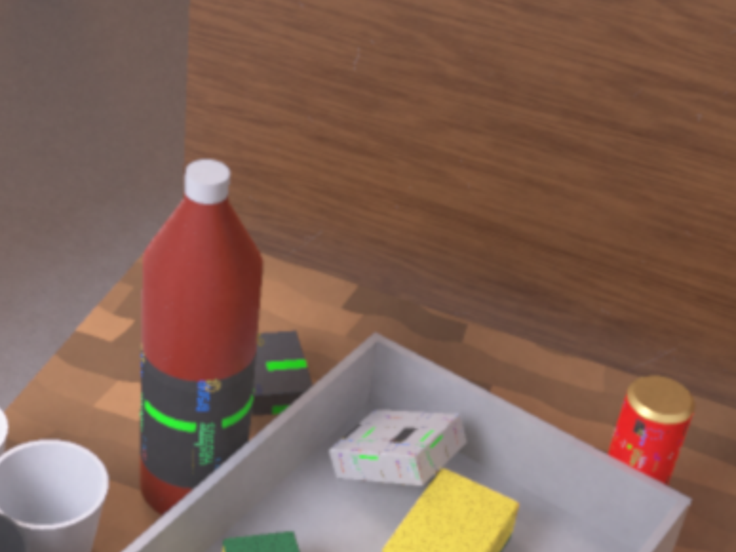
> Which has the larger distance to the camera, the spot at pixel <333, 354> or the spot at pixel <206, 463>?
[a] the spot at pixel <333, 354> [b] the spot at pixel <206, 463>
[a] the spot at pixel <333, 354>
> From this vantage point, how far off is the spot at pixel <352, 427>?
[a] 1.28 meters [b] 2.30 meters [c] 4.13 meters
[a] 1.28 meters
> What's the spatial distance between the spot at pixel <710, 478> and the spot at pixel <352, 427>?
[a] 0.31 meters [b] 0.65 meters
[a] 0.31 meters
> At what distance from the camera does the spot at pixel <388, 284> appear?
[a] 1.50 meters [b] 0.79 meters [c] 0.42 meters
[a] 1.50 meters
> Estimate the distance from the camera to the spot at pixel <725, 471>.
[a] 2.30 meters [b] 1.29 meters [c] 0.73 meters
[b] 1.29 meters
> How far into the scene is the spot at pixel <438, 499>, counting from the camera?
[a] 0.58 meters [b] 1.17 meters
[b] 1.17 meters
> Give me the range from the camera to the spot at pixel <710, 478>.
[a] 0.61 meters [b] 1.28 meters [c] 0.29 meters
[b] 1.28 meters
